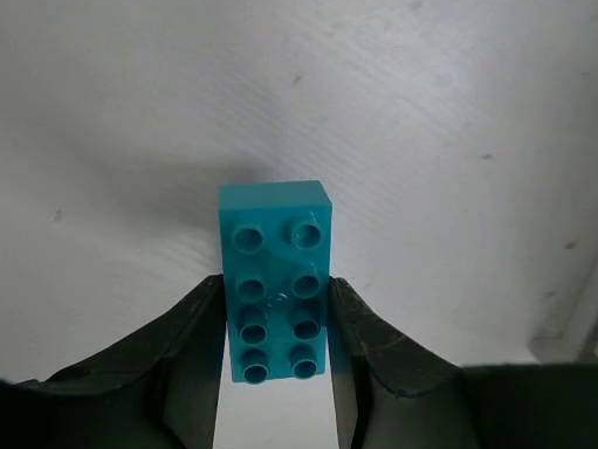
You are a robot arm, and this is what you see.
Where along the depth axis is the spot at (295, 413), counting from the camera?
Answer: ~21.7 centimeters.
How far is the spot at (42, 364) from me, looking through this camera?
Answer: ~17.7 centimeters.
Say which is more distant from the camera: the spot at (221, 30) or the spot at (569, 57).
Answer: The spot at (569, 57).
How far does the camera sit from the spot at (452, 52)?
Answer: ~16.5 centimeters.
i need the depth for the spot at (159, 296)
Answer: ~17.7 centimeters.
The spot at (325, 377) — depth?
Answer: ~21.3 centimeters.
